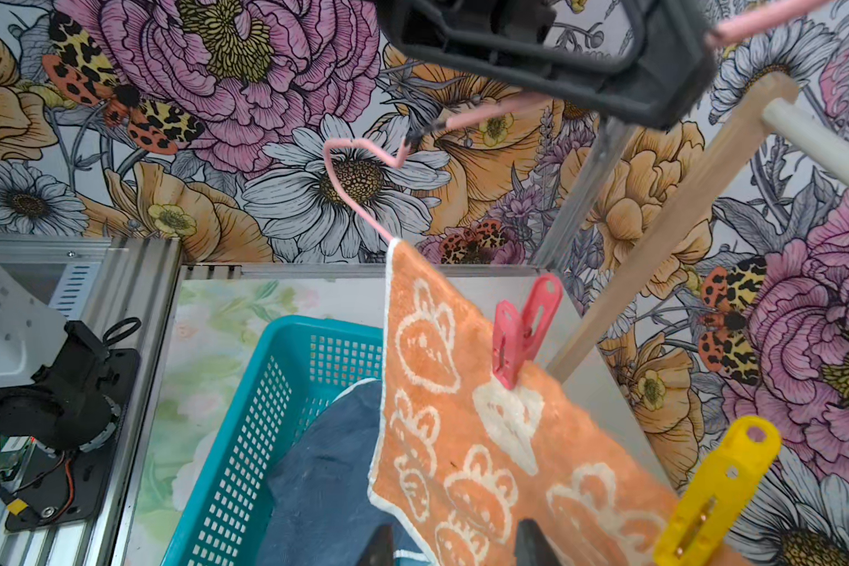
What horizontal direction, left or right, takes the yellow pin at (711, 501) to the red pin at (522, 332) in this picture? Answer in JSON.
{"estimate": "left"}

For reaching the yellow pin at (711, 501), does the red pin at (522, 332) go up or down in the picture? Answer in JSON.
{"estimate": "down"}

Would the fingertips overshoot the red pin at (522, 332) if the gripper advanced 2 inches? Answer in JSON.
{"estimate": false}

